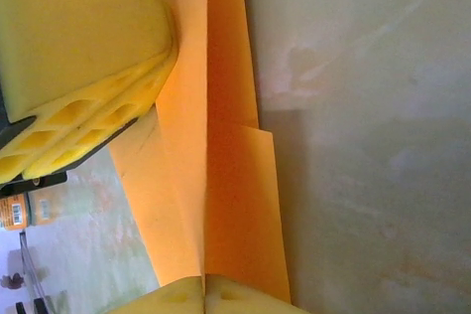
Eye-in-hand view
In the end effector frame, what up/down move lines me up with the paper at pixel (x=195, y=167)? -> Up: 2.7 centimeters
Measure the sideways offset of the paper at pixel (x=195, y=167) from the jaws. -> Left: 0.2 centimeters
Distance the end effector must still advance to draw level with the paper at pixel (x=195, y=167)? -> 1.4 centimeters
